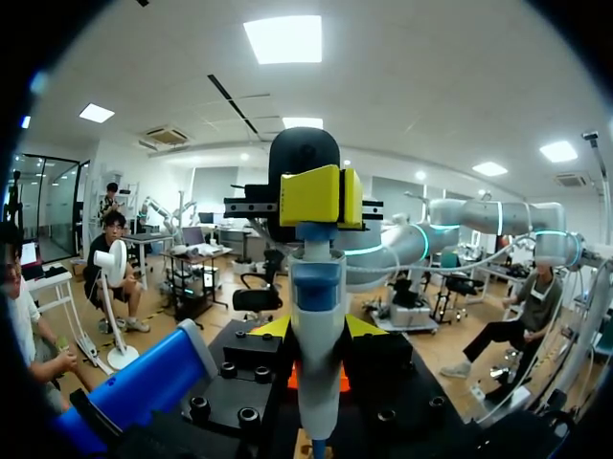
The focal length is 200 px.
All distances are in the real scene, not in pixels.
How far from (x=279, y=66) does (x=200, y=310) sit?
2.747m

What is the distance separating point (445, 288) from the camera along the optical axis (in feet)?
10.145

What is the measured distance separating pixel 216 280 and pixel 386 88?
3.339 metres

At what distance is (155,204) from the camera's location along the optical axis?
6.439 ft

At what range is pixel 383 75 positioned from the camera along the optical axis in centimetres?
137.6

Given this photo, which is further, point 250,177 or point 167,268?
point 250,177

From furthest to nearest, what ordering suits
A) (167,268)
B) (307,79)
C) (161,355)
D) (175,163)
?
(175,163)
(167,268)
(307,79)
(161,355)

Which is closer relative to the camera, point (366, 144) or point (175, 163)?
point (366, 144)

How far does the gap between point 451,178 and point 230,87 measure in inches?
186.94

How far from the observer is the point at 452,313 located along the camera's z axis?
2464mm

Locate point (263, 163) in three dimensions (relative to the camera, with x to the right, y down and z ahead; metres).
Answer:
(-1.306, -1.916, 4.734)

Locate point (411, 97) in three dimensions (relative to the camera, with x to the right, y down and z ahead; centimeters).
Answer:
(103.6, -155.1, 162.9)

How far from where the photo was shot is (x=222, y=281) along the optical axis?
315.0 centimetres

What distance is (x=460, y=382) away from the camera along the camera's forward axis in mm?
1059

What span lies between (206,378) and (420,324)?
238.0cm

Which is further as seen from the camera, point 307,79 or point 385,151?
point 385,151

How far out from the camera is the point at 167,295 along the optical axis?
2160mm

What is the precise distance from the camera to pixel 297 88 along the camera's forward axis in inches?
70.60

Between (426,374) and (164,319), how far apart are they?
2.343 meters

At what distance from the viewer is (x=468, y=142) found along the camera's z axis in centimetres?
219.8

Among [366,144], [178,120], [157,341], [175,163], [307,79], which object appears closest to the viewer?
[157,341]

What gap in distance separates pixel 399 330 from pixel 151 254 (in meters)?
5.128

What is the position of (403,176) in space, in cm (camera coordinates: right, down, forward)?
(224.8, -161.6, 470.6)
